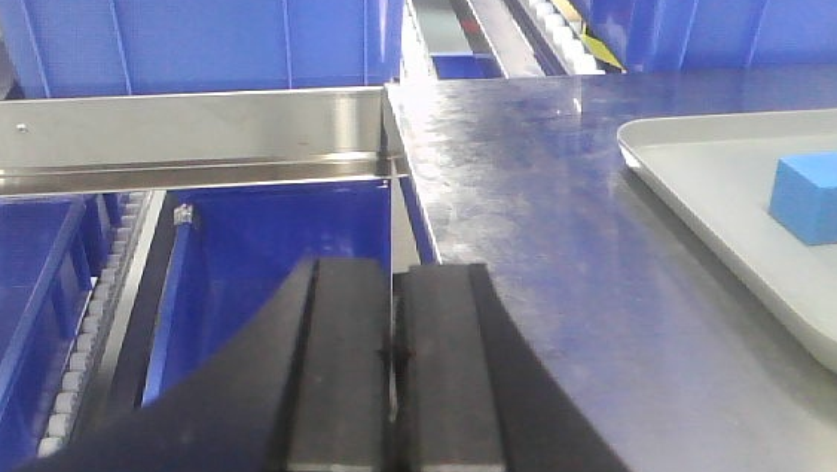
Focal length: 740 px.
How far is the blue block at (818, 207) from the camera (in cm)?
39.4
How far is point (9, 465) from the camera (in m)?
0.807
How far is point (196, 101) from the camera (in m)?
0.621
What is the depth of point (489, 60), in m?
0.688
